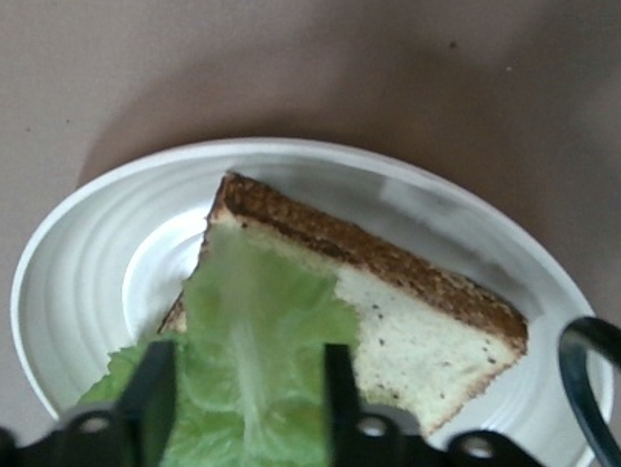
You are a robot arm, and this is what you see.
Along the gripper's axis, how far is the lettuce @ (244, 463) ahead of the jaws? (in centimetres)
1.8 centimetres
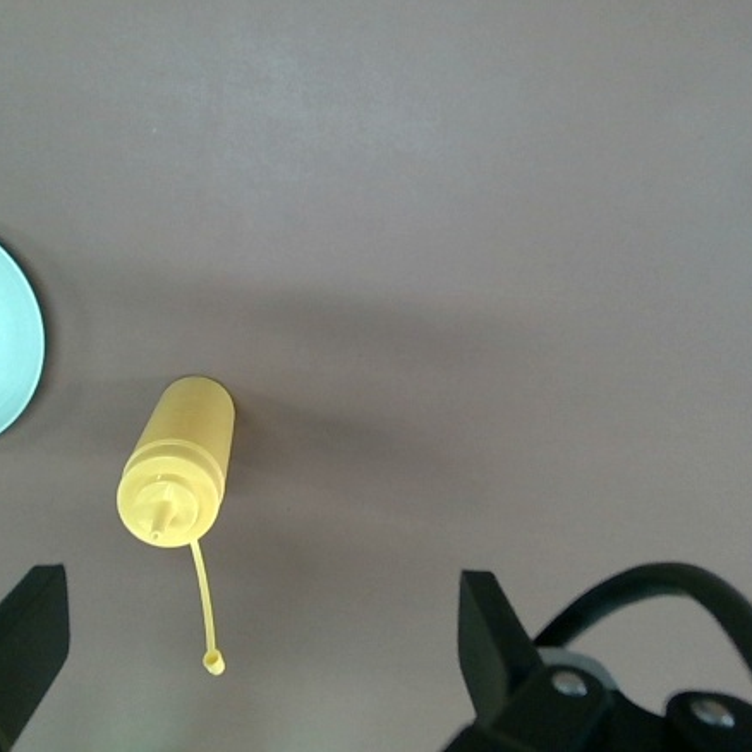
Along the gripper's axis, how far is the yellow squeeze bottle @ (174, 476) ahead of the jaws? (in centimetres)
24.2 centimetres
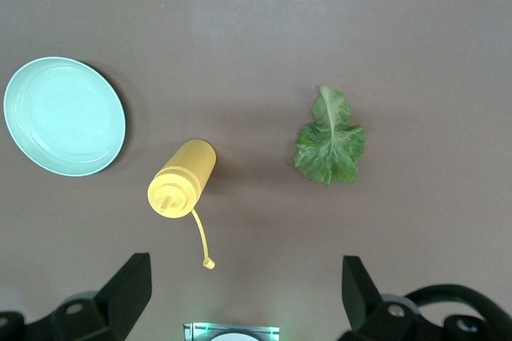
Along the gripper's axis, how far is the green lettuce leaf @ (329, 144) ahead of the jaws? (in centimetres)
37.5 centimetres
